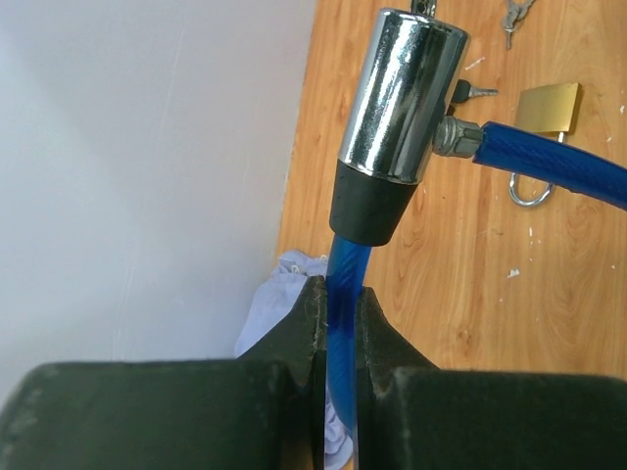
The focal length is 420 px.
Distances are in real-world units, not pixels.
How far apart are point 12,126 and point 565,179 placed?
67.3 centimetres

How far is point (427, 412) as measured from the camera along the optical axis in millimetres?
32

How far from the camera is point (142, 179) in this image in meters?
0.672

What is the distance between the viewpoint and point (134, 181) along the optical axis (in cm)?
66.6

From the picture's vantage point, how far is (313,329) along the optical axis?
0.100 metres

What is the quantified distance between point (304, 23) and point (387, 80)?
84.7cm

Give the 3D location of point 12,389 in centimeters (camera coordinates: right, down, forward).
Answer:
(-39.0, 20.0, 57.3)

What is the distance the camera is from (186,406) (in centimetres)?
3.3

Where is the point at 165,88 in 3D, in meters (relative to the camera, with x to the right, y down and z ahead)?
(-0.236, -0.234, 0.696)

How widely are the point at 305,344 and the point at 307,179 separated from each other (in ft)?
2.208

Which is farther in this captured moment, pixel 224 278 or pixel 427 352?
pixel 224 278

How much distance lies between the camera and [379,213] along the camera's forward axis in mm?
113

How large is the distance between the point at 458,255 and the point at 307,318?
375mm

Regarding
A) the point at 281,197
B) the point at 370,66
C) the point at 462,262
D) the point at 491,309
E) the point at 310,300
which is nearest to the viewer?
the point at 370,66

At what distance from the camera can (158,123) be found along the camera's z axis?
688 mm

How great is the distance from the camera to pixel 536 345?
357 mm

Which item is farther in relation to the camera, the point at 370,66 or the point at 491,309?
the point at 491,309

